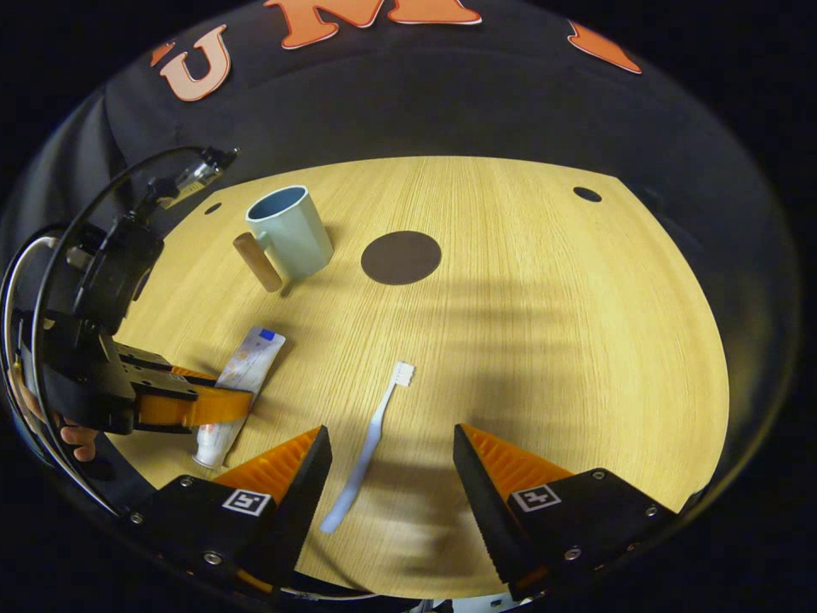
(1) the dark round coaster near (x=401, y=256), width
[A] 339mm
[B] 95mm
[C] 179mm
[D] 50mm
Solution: [B]
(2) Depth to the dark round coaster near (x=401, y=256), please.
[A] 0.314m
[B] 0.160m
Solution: [A]
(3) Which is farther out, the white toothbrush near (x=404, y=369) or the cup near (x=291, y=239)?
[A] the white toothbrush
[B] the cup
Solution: [B]
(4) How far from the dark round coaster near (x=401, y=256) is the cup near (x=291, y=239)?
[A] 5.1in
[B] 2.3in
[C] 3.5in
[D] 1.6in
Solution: [A]
